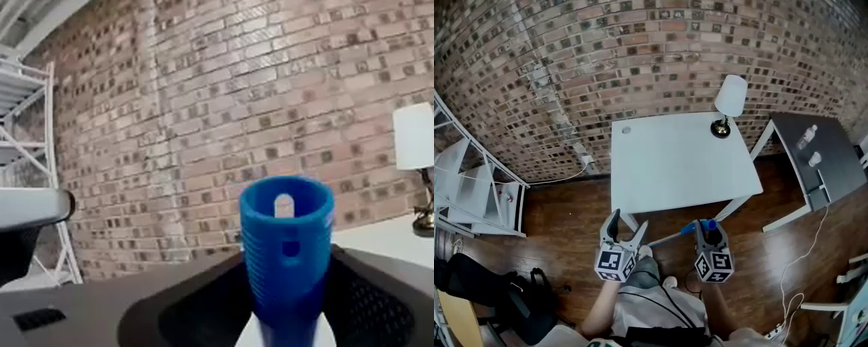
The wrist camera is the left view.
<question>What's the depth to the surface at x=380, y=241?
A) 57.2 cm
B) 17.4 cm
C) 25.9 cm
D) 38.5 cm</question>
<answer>A) 57.2 cm</answer>
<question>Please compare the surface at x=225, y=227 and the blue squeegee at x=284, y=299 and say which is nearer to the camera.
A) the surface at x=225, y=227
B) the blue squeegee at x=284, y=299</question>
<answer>B) the blue squeegee at x=284, y=299</answer>
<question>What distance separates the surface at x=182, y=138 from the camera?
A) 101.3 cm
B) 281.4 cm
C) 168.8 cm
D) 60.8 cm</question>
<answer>A) 101.3 cm</answer>
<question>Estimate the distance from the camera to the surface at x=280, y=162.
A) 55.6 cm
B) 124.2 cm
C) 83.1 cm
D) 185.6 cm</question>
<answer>C) 83.1 cm</answer>
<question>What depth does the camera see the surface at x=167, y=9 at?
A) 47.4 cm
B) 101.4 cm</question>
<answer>B) 101.4 cm</answer>
